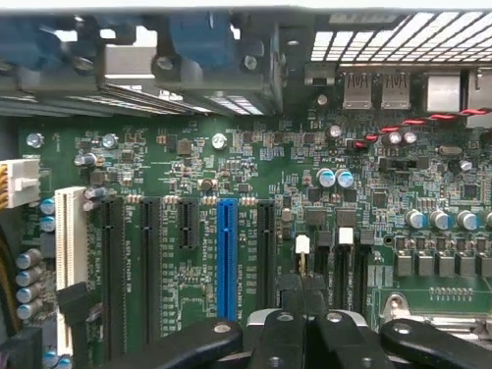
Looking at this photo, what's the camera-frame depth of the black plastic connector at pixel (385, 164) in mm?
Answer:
190mm
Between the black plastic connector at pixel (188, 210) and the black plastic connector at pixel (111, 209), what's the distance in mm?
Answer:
41mm
